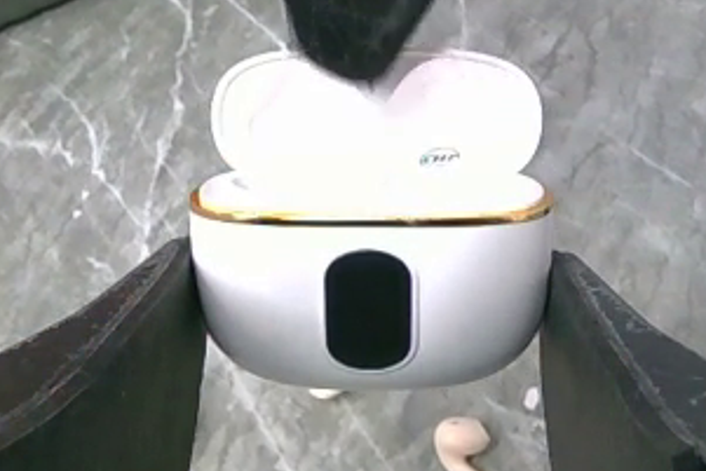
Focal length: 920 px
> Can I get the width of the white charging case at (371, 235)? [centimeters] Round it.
5 cm or so.
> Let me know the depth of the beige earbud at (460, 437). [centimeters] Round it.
I'd estimate 31 cm.
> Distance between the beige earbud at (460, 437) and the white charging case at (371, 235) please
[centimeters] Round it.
They're about 20 cm apart.
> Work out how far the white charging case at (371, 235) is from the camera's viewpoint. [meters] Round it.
I'd estimate 0.13 m.
